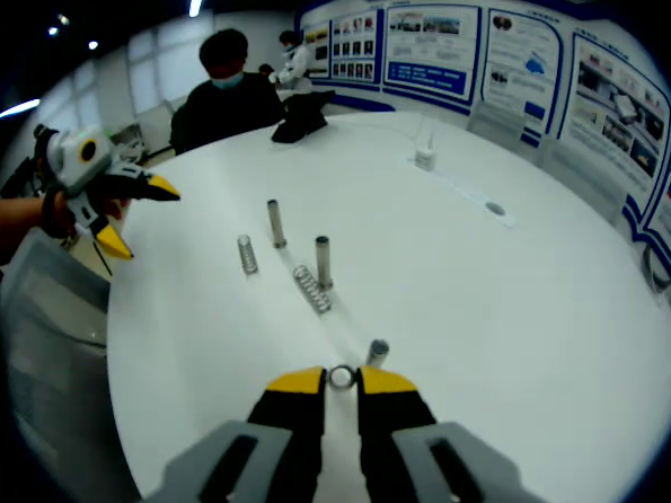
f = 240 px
the surface at column 377, row 268 distance from lens - 9.6 inches.
the surface at column 460, row 188 camera distance - 15.3 inches.
distance camera to the surface at column 238, row 302 - 8.3 inches.
distant one of the surface at column 276, row 61, the surface at column 506, row 416 - The surface at column 276, row 61.
distance camera to the surface at column 224, row 368 - 6.4 inches.
the surface at column 341, row 326 depth from viewpoint - 7.7 inches.
3D distance between the surface at column 506, row 416 and the surface at column 224, row 368 - 9.5 inches.
range the surface at column 460, row 188 to the surface at column 276, row 61 - 179.8 inches.
